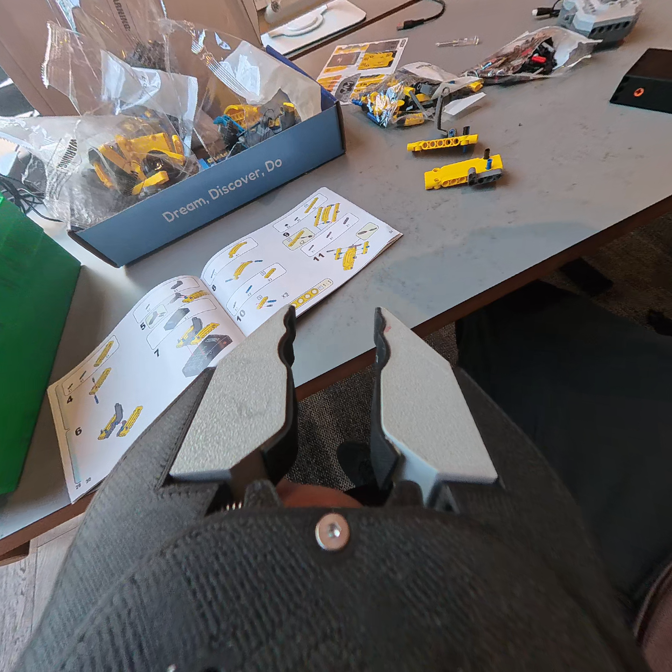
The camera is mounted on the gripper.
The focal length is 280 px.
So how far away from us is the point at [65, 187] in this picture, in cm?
28.2 centimeters.
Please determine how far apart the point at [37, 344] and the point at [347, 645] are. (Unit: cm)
39.0 centimeters.
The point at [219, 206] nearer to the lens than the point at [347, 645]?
No.
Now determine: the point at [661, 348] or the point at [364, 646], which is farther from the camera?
The point at [661, 348].
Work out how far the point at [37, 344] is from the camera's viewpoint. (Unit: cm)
28.3 centimeters.
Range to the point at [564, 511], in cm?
5.6 centimeters.
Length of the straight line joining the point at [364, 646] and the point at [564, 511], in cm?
4.6 centimeters.
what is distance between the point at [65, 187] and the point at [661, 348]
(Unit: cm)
60.7 centimeters.
